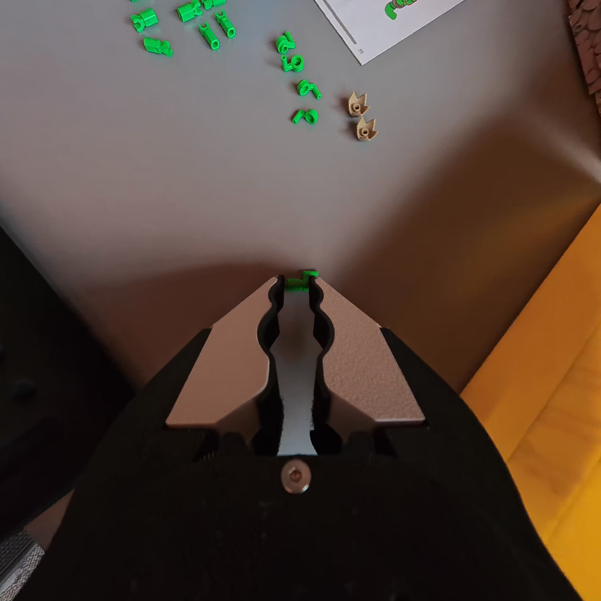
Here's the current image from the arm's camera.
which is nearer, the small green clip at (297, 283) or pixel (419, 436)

pixel (419, 436)

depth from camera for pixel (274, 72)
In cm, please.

16.3 cm

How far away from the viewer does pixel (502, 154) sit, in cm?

18.6 cm

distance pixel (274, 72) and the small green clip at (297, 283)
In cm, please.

13.8 cm

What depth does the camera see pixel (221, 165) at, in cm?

15.4 cm

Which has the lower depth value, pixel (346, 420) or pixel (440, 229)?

pixel (346, 420)

